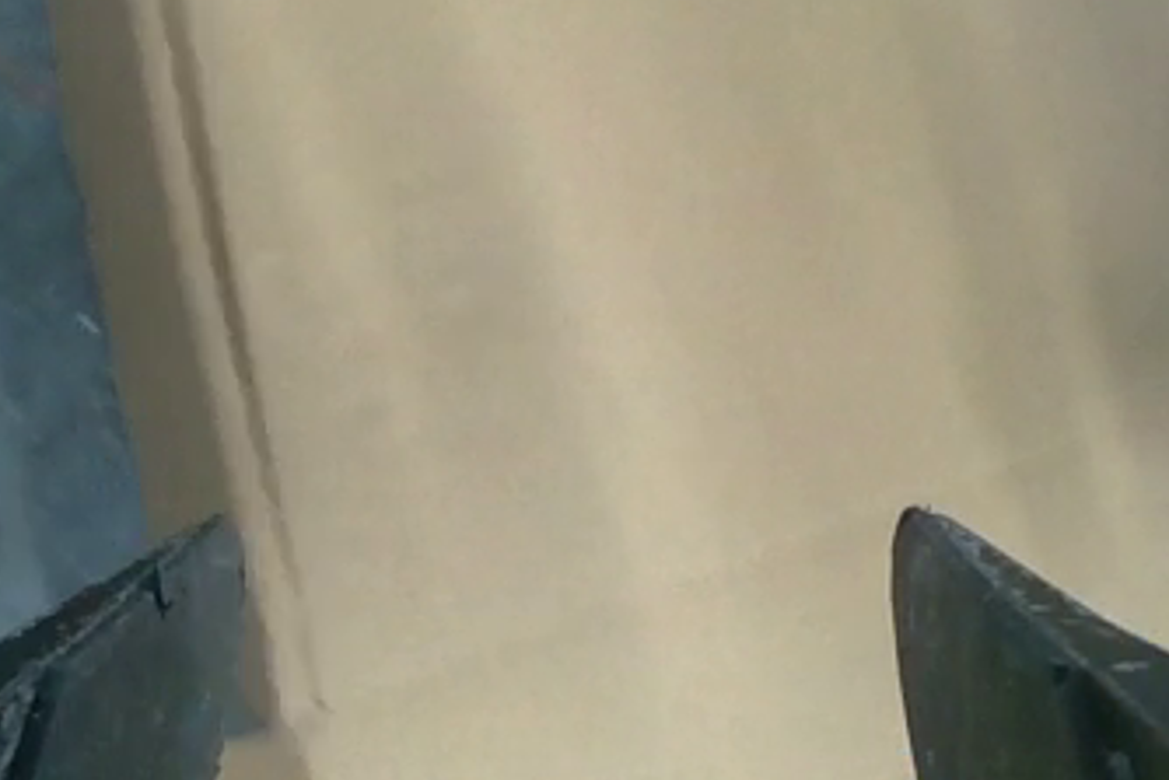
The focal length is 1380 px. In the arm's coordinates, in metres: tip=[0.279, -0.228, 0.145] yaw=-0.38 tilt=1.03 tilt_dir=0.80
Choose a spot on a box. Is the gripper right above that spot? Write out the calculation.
Box: at (624, 22)
Where the gripper would land: (301, 515)
Offset right in the image ≈ 0.060 m
Offset up in the image ≈ 0.087 m
Image right, in the arm's axes = (cos(yaw), sin(yaw)) = (cos(-0.38), sin(-0.38)) = (0.929, -0.371)
Image up, in the arm's axes = (-sin(yaw), cos(yaw)) = (0.371, 0.929)
Move = offset right × image right + offset up × image up = 0.060 × (0.929, -0.371) + 0.087 × (0.371, 0.929) = (0.088, 0.059) m
New position = tip + move = (0.279, -0.228) + (0.088, 0.059) = (0.367, -0.169) m
Distance to move = √(0.088² + 0.059²) = 0.106 m
Lined up (within 0.02 m)? 0.106 ≥ 0.02, so no
